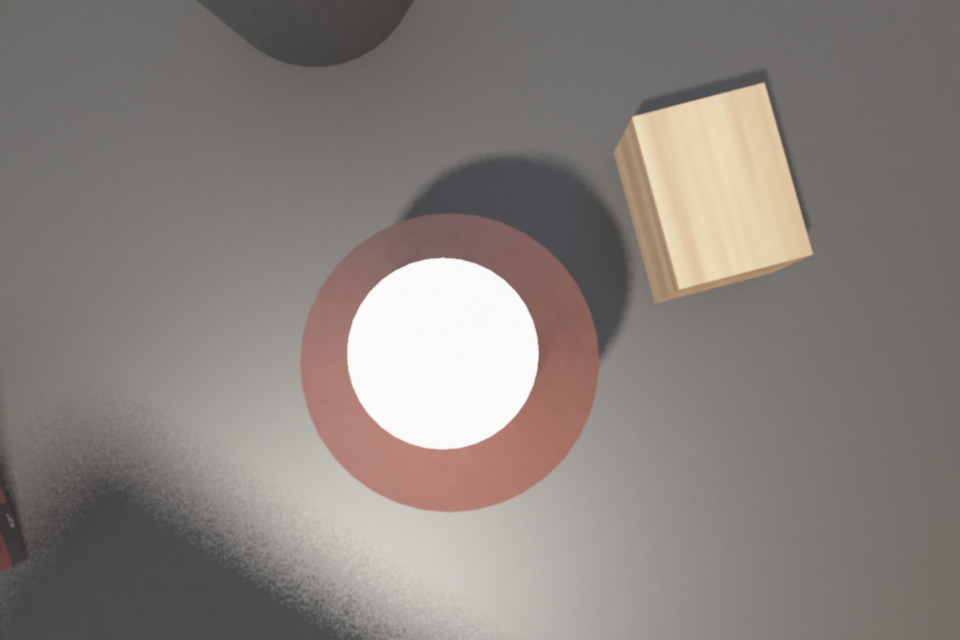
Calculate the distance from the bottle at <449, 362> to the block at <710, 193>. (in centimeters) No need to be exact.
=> 12 cm
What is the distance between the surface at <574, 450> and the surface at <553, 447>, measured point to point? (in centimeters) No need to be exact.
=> 10 cm
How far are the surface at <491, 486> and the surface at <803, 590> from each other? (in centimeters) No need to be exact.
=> 13 cm
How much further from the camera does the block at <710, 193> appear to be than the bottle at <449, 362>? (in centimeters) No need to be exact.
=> 9 cm
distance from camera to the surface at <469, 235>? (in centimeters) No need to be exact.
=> 23 cm
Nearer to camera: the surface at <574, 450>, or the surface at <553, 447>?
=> The surface at <553, 447>
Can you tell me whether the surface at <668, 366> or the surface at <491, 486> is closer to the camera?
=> The surface at <491, 486>
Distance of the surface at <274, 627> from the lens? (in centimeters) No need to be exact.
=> 32 cm
